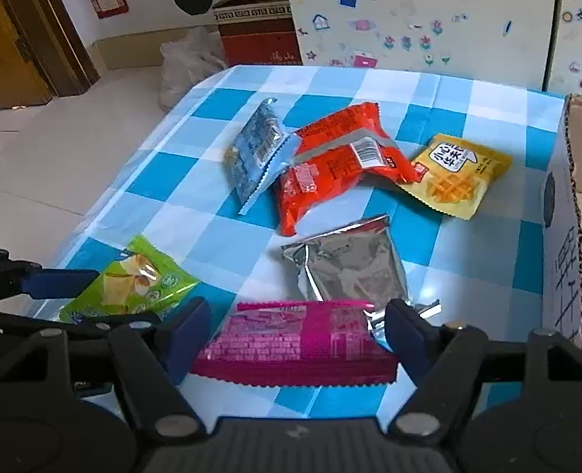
### How much more distant from the viewpoint is the white cupboard at (412,4) than the silver packet at (349,263), in meters? Answer in JSON.
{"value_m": 0.093}

### Depth to the yellow packet at (459,174), please. Report lengths in meters. Answer in JSON.
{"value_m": 0.267}

### Estimate depth: the cardboard box at (571,223). Report lengths in meters. Answer in JSON.
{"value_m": 0.172}

### does the pink snack packet at (297,337) exceed 0.06 m in distance from the camera
Answer in JSON.
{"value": true}

### Work out how far the blue packet at (255,146) is from the camera's viewpoint. Report lengths in meters. Answer in JSON.
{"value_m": 0.299}

### please estimate depth for the red packet at (335,163)
Report lengths in meters. Answer in JSON.
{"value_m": 0.270}

